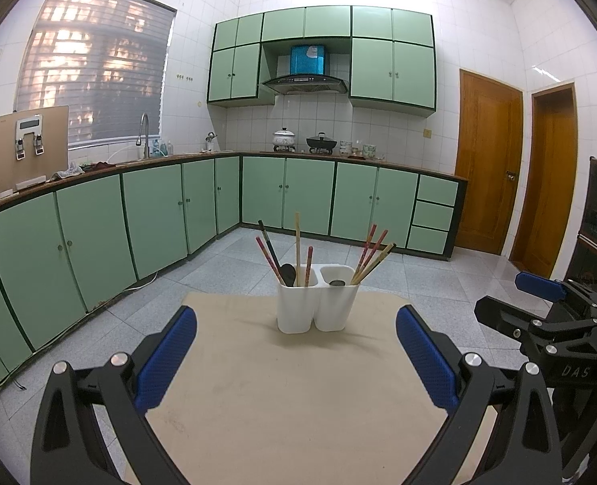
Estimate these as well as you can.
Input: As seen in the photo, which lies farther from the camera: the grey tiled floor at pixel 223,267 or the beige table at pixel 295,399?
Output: grey tiled floor
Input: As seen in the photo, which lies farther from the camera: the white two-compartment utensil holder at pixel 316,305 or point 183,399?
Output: white two-compartment utensil holder at pixel 316,305
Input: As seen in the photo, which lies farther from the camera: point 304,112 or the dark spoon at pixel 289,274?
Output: point 304,112
